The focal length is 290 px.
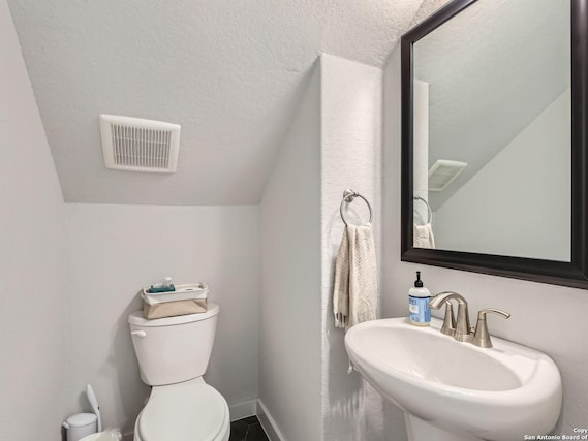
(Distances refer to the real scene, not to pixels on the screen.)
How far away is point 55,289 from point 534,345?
183 centimetres

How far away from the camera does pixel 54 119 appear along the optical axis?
118 cm

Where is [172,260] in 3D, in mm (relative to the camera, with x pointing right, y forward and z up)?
(-713, 1702, -236)

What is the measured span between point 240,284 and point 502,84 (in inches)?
63.9

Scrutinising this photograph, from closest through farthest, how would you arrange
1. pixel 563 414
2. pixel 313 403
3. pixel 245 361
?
pixel 563 414 → pixel 313 403 → pixel 245 361

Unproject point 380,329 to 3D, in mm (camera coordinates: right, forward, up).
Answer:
(319, 1088, -404)

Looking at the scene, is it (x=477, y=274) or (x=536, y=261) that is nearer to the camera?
(x=536, y=261)

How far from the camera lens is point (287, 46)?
3.89ft

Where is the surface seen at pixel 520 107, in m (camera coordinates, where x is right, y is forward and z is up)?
(0.72, 0.95, 0.36)

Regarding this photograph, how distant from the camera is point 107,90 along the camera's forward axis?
1150mm

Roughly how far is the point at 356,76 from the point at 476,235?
815 mm

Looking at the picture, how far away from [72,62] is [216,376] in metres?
1.76

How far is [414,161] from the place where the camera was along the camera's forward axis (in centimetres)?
123

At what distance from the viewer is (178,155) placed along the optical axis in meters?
1.43

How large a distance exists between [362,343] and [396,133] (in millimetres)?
879

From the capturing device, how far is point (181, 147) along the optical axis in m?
1.41

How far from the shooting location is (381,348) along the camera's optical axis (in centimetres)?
107

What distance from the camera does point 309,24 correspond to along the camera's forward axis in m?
1.15

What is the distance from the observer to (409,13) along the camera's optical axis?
4.08ft

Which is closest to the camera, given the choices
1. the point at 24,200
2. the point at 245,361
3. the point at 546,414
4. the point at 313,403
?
the point at 546,414

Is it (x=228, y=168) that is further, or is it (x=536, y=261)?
(x=228, y=168)

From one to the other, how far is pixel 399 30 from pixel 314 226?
3.03 ft

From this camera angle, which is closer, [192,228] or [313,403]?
[313,403]
